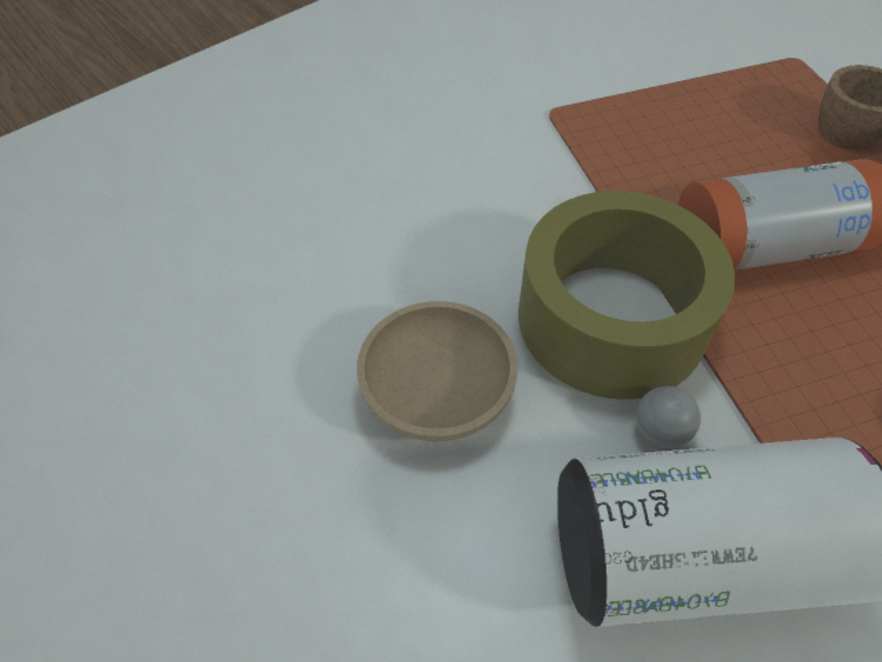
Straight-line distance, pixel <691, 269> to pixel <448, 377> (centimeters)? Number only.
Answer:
14
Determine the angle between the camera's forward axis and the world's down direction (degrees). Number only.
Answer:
36
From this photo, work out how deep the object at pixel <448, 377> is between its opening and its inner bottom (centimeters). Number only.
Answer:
2
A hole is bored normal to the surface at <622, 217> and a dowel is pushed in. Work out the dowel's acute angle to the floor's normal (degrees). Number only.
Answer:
89
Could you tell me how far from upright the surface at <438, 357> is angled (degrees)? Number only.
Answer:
90
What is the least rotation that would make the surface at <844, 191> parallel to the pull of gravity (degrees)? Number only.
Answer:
69
